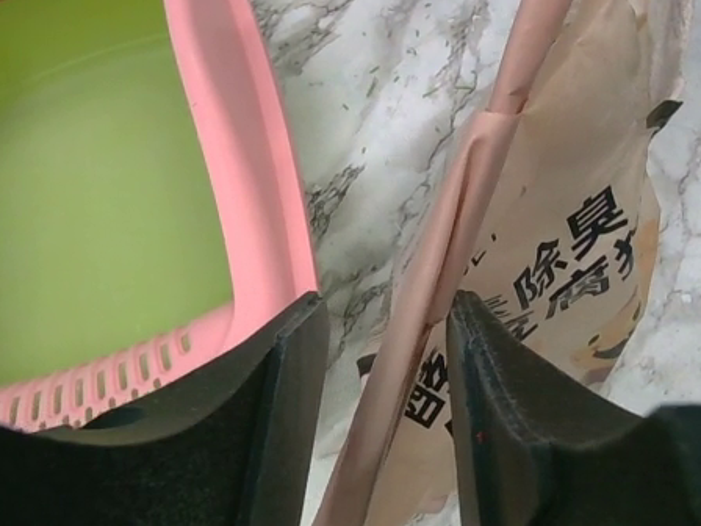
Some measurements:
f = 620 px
### the depth at the spot at (585, 75) in cm?
The camera is 14.9cm from the spot at (585, 75).

### Answer this for the image: the spot at (35, 8) closer to the camera than the spot at (269, 420)?
no

### What's the straight distance from the spot at (332, 367) over to the spot at (35, 8) in cm?
~34.2cm

### Work out how far the spot at (517, 74) is from the spot at (269, 420). (in cm)
Just about 7.9cm.

### Which of the spot at (147, 72) and the spot at (332, 367) is at the greater distance from the camera?
Farther: the spot at (147, 72)

### What is the depth value of the spot at (517, 74) in cm?
Depth: 11.8cm.

### What is the depth value of the spot at (667, 47) in cm?
Looks like 21.9cm.

